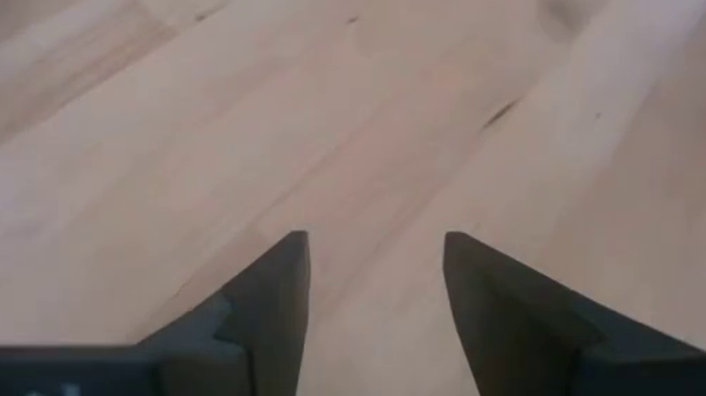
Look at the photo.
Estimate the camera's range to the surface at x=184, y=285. 6.4 in.
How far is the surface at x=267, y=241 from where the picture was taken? 6.9 in.
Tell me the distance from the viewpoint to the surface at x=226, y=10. 8.6 in.
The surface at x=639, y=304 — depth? 7.5 in.
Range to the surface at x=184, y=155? 7.2 in.
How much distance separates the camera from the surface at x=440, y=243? 7.4 in.
